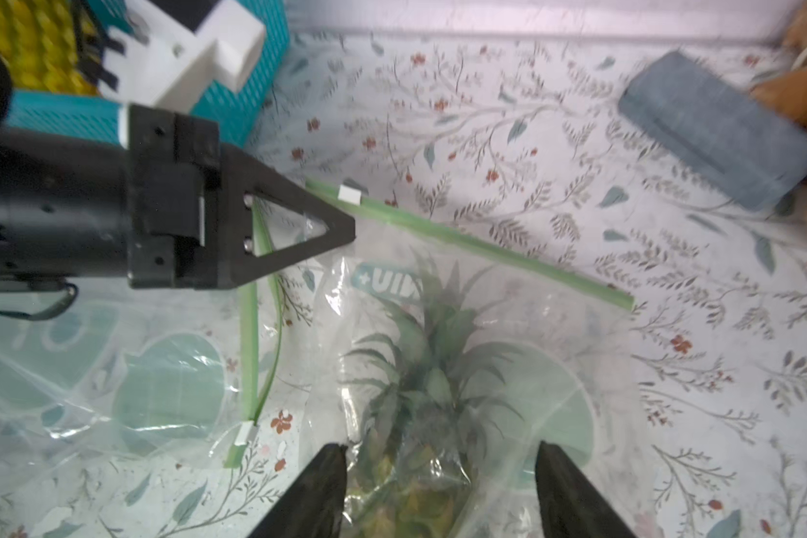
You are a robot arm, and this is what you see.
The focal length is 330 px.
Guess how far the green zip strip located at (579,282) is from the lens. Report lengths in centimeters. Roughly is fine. About 28 cm
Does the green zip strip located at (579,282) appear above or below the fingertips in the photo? Above
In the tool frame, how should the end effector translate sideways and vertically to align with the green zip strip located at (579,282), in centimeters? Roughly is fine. 12 cm to the right, then 4 cm down
